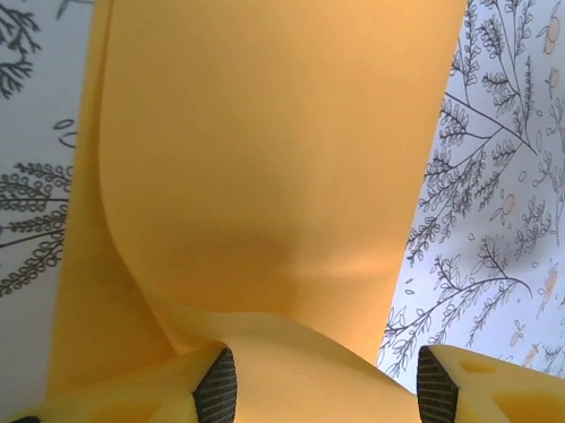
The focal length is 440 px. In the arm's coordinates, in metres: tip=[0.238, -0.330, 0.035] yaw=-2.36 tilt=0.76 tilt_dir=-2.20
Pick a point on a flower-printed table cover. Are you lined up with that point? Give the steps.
Flower-printed table cover: pixel (544, 223)
Going straight down, the gripper lands at: (275, 330)
Offset right in the image ≈ 0.163 m
Offset up in the image ≈ -0.019 m (measured parallel to the ground, though from here the point appears above the landing spot)
Image right, in the arm's axes = (cos(yaw), sin(yaw)) = (cos(-2.36), sin(-2.36)) = (-0.710, -0.704)
Image up, in the arm's axes = (-sin(yaw), cos(yaw)) = (0.704, -0.710)
Move = offset right · image right + offset up · image up = 0.163 · (-0.710, -0.704) + (-0.019) · (0.704, -0.710) = (-0.129, -0.101) m
New position = tip + move = (0.238, -0.330) + (-0.129, -0.101) = (0.109, -0.431) m
Distance to move = √((-0.129)² + (-0.101)²) = 0.164 m
Lined up (within 0.02 m)? 0.164 ≥ 0.02, so no
